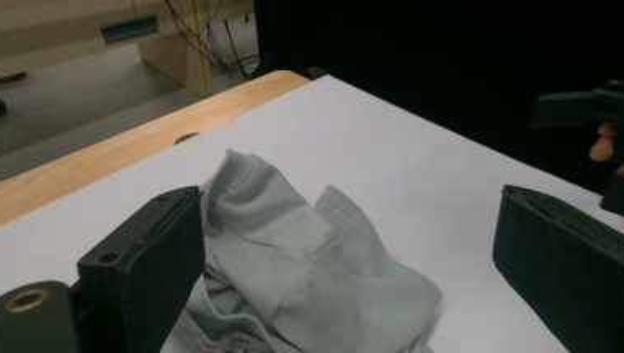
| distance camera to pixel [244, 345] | 18 centimeters |
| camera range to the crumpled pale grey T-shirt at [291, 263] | 19 centimeters |
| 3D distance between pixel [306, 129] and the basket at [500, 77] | basket not found |
